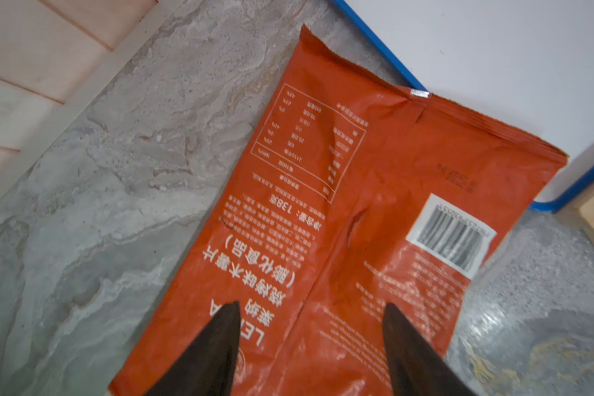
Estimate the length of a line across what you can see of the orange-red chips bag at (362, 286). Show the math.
Real span ≈ 18.4 cm
Edge pixels: (215, 207), (451, 334)
Apparent span = sqrt((451 - 215)^2 + (334 - 207)^2) = 268 px
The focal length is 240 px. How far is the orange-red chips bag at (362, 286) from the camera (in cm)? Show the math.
Distance = focal length * real span / apparent span = 240 * 18.4 / 268 = 16.5 cm
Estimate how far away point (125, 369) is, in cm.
18.1
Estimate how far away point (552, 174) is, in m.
0.147
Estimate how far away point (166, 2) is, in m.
0.225
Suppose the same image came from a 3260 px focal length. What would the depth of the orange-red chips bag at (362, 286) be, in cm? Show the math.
Distance = focal length * real span / apparent span = 3260 * 18.4 / 268 = 223.8 cm
